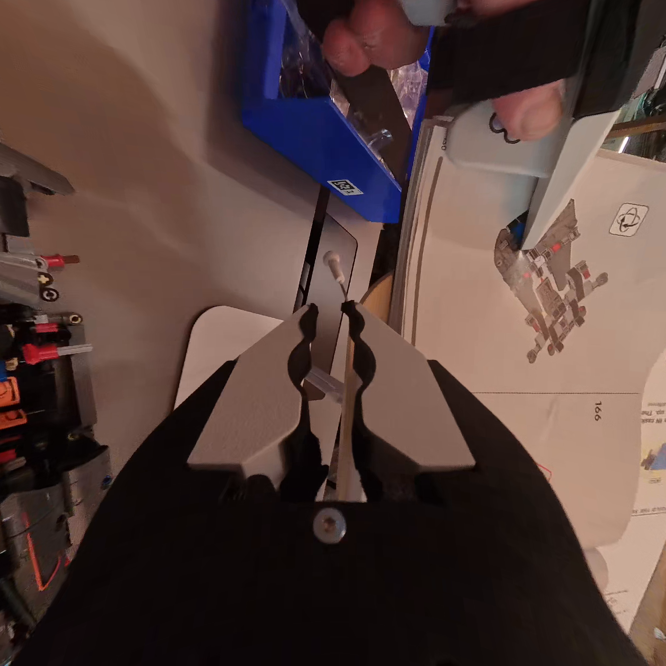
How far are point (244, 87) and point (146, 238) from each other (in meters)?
0.14

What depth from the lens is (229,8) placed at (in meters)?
0.23

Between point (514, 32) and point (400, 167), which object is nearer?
point (514, 32)

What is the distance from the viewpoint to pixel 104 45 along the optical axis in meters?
0.17

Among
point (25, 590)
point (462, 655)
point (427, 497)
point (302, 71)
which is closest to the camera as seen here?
point (462, 655)

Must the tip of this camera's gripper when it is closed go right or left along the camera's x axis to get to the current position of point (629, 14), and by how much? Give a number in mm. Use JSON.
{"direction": "right", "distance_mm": 90}

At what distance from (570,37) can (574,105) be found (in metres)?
0.02

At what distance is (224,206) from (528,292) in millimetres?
244

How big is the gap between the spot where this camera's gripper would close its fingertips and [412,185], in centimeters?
7.2

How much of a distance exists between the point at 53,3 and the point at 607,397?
1.315 ft

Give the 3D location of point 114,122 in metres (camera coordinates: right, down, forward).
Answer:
(-0.139, -0.134, 0.178)

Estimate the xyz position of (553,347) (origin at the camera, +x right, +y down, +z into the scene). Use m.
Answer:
(0.135, 0.009, 0.172)

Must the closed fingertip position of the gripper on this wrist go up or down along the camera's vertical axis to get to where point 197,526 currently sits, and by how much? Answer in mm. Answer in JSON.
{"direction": "down", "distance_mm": 49}

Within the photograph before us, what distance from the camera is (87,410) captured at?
0.18 meters

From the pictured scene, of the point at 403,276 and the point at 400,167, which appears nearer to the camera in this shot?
the point at 403,276

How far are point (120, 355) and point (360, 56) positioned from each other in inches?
8.99

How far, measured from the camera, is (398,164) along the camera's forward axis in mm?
369

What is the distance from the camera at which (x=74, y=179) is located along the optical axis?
0.550 feet

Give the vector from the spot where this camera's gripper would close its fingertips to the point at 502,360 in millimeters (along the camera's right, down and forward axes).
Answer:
(100, 31, 13)

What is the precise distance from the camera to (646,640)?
4038 mm

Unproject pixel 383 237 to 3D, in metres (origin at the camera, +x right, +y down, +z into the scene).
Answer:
(0.375, -0.708, 2.062)

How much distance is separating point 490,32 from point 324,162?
0.21m

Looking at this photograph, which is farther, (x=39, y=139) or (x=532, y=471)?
(x=39, y=139)

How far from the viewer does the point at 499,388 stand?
0.17 meters

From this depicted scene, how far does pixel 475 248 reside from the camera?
0.497 feet

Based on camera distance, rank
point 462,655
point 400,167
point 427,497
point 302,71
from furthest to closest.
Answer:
point 400,167
point 302,71
point 427,497
point 462,655

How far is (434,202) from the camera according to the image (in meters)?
0.14
